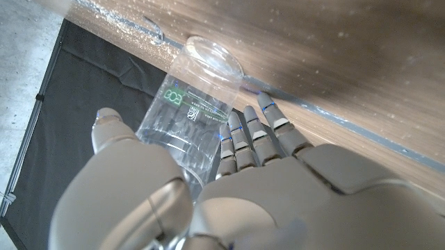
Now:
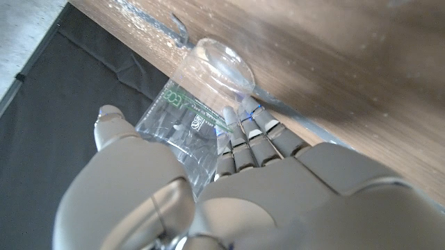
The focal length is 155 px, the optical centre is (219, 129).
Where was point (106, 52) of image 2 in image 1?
[107, 59]
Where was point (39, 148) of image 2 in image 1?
[67, 157]
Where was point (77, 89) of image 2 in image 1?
[88, 99]
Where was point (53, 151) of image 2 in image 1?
[79, 158]
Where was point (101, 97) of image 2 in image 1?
[110, 103]
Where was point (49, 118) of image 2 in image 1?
[70, 129]
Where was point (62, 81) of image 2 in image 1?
[75, 94]
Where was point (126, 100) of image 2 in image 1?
[132, 101]
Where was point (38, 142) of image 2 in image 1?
[66, 151]
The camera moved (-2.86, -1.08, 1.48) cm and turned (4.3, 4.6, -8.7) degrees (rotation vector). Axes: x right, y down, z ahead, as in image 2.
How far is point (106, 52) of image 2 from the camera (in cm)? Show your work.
Match in image 1: (107, 59)
Lens distortion: small, but non-square pixels can throw off triangulation
Depth by eye ≈ 57.7 cm
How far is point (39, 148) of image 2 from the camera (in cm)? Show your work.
Match in image 1: (67, 157)
Lens distortion: small
Without the rotation = (67, 157) rotated by (-4.3, -4.6, 8.7) degrees = (35, 145)
Shift in x = 35 − 39 = -4 px, too small to triangulate
Depth by eye ≈ 53.1 cm
